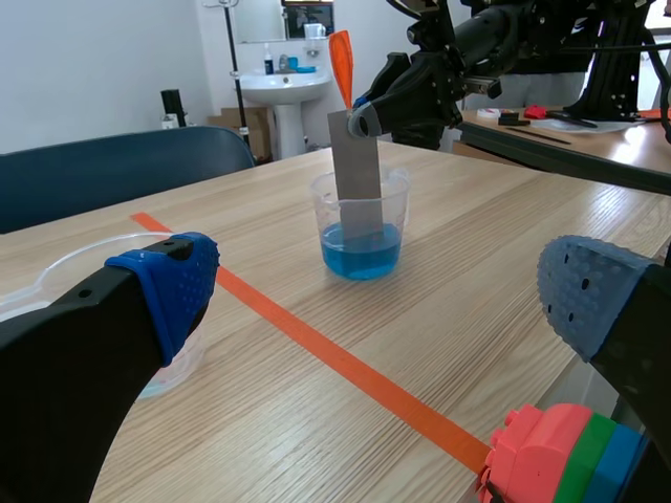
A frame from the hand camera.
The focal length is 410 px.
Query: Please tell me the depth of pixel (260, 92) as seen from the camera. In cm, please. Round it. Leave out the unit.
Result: 253
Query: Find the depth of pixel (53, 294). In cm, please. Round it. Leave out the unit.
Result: 25
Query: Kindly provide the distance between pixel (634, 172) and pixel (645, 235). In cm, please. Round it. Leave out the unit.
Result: 29
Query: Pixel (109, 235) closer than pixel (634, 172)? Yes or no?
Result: yes
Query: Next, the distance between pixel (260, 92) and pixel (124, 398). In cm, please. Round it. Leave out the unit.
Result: 270
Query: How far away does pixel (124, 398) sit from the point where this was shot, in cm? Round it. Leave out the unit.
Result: 8
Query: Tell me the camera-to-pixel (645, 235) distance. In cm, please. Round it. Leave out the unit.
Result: 46
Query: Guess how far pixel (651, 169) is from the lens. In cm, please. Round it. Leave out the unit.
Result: 67
